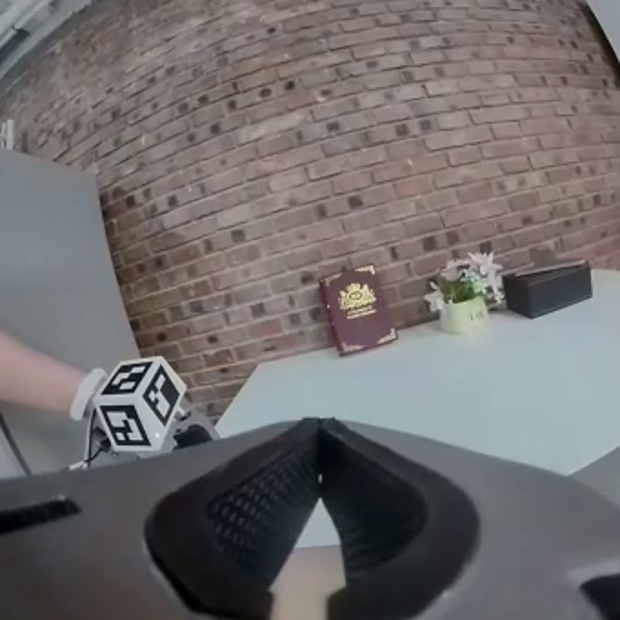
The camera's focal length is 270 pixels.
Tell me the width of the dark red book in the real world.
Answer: The dark red book: about 15.1 cm.
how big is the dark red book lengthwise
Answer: It measures roughly 22.2 cm.
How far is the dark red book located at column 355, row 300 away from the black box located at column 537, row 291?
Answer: They're about 46.0 cm apart.
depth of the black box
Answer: The depth is 55.5 cm.
